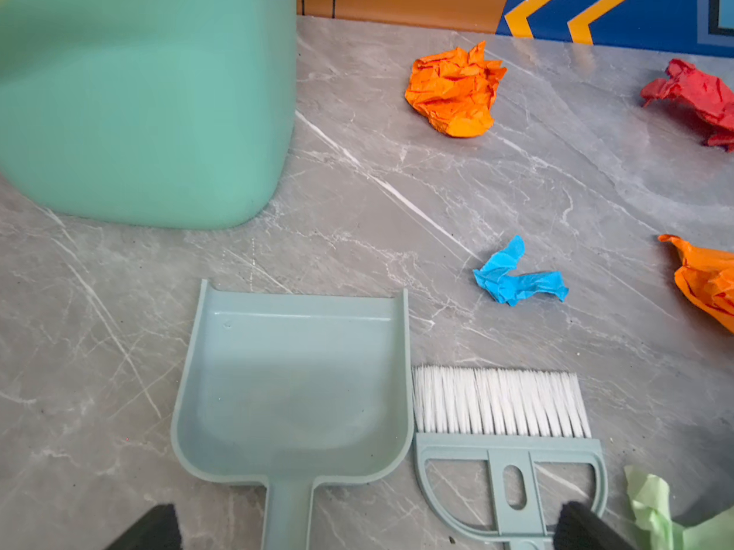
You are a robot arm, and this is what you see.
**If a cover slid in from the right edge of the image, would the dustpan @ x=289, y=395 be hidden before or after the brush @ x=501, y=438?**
After

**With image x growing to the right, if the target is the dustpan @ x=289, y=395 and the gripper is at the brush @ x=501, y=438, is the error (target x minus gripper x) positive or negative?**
Negative

